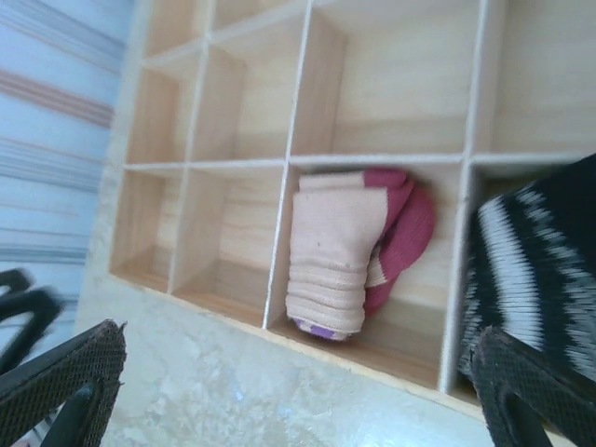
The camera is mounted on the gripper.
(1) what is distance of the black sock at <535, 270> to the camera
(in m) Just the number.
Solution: 0.141
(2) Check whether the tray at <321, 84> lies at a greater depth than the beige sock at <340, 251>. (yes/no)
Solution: yes
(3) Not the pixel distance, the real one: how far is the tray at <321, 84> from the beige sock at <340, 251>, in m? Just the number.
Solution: 0.126
